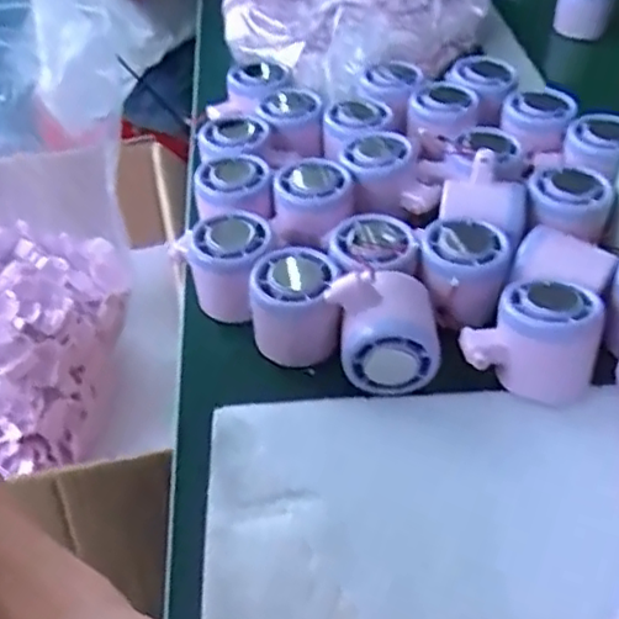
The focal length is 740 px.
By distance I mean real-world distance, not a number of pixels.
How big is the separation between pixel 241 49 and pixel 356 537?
560 millimetres

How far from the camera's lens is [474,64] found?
63.4 cm

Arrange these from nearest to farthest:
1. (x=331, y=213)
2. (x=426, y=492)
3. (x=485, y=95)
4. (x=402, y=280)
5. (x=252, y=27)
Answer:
(x=426, y=492) → (x=402, y=280) → (x=331, y=213) → (x=485, y=95) → (x=252, y=27)

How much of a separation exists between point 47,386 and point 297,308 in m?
0.267

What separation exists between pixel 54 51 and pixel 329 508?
1.019m

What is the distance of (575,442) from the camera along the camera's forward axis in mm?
390

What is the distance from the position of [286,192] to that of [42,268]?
26.3 cm

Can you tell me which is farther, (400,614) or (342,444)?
(342,444)

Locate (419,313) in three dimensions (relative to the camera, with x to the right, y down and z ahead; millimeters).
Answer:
(64, 2, 430)

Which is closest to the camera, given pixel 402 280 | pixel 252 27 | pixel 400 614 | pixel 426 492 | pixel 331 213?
pixel 400 614

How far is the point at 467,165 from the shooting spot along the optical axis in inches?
21.57

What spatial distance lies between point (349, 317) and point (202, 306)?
11.9 centimetres

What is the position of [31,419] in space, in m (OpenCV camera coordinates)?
(-0.231, 0.092, 0.616)

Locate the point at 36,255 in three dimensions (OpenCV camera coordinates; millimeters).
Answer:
(-250, -49, 677)

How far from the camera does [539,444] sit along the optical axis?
1.306 feet

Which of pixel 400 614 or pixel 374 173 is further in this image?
pixel 374 173

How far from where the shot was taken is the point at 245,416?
0.435 m

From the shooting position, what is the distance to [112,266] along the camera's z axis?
67.7cm

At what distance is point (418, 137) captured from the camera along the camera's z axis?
0.602 metres

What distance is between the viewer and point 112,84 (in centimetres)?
117.5

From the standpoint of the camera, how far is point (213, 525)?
38.7 centimetres

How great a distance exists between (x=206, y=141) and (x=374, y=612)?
0.371 metres

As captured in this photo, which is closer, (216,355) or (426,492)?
(426,492)
